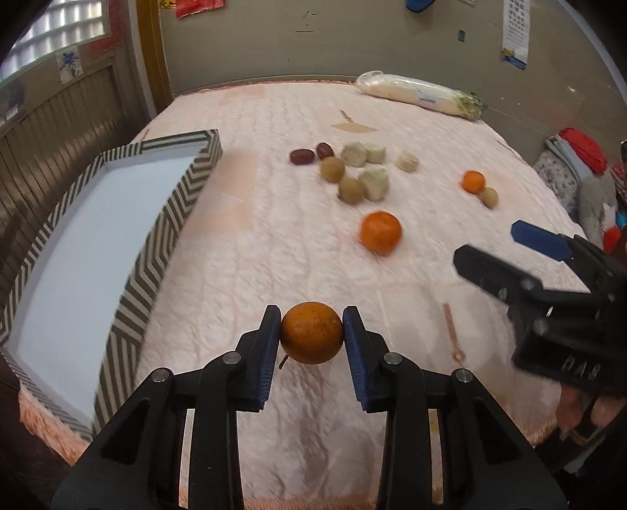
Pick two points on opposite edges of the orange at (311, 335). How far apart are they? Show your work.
Physical size ≈ 3.1 cm
Edge pixels: (311, 301), (311, 365)
Apparent size = 365 - 301 = 64 px
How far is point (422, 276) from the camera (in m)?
0.176
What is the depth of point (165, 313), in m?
0.151
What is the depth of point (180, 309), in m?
0.153
